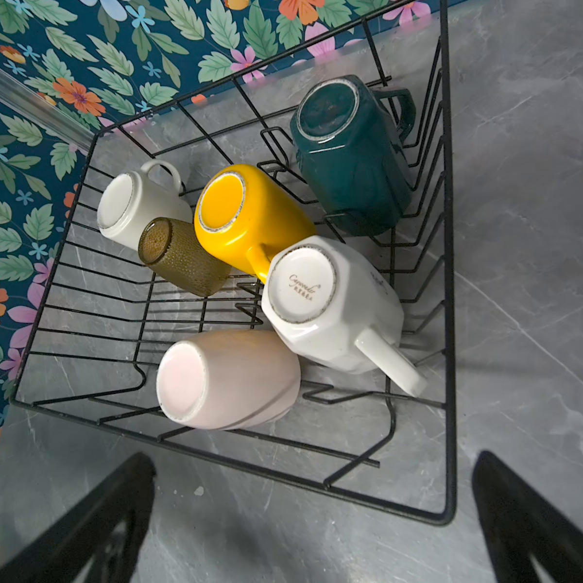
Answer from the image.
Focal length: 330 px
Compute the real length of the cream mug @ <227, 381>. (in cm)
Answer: 12.1 cm
